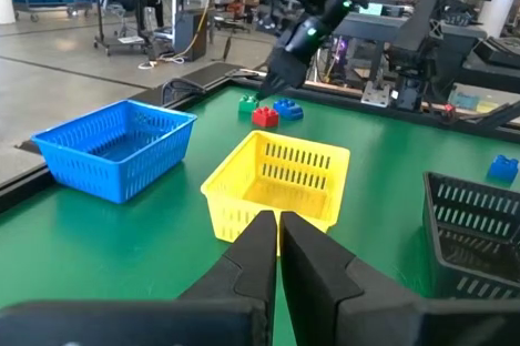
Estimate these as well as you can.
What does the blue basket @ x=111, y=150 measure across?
Somewhere near 17.1cm.
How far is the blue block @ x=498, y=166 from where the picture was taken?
The depth is 52.5cm.
